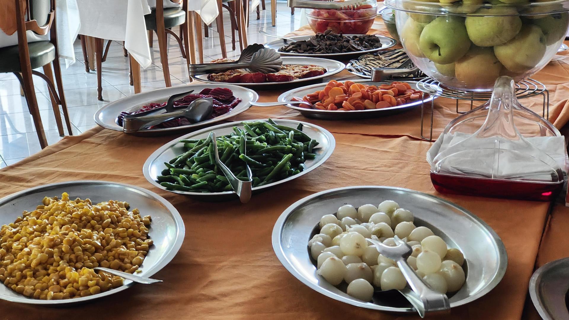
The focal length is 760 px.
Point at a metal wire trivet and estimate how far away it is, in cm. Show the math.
Location: (473, 97)
Edge pixels: (421, 101), (548, 92)
Span in pixels = sqrt((548 - 421)**2 + (101 - 92)**2) = 127 px
Real span ~ 24.0 cm
Depth = focal length * real span / span in pixels = 760 * 24.0 / 127 = 143.6 cm
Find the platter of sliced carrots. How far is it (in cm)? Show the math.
Location: (355, 99)
Edge pixels: (278, 100), (432, 97)
Span in pixels = sqrt((432 - 278)**2 + (100 - 97)**2) = 154 px
Real span ~ 34.8 cm
Depth = focal length * real span / span in pixels = 760 * 34.8 / 154 = 171.7 cm
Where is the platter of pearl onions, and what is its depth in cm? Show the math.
Location: (385, 217)
Edge pixels: (272, 236), (506, 258)
Span in pixels = sqrt((506 - 272)**2 + (258 - 236)**2) = 235 px
Real span ~ 34.4 cm
Depth = focal length * real span / span in pixels = 760 * 34.4 / 235 = 111.3 cm
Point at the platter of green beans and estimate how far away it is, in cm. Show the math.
Location: (238, 151)
Edge pixels: (144, 173), (334, 140)
Span in pixels = sqrt((334 - 144)**2 + (173 - 140)**2) = 193 px
Real span ~ 35.1 cm
Depth = focal length * real span / span in pixels = 760 * 35.1 / 193 = 138.2 cm
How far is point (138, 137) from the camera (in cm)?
163.7
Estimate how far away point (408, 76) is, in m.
1.94
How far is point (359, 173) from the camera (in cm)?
142.4
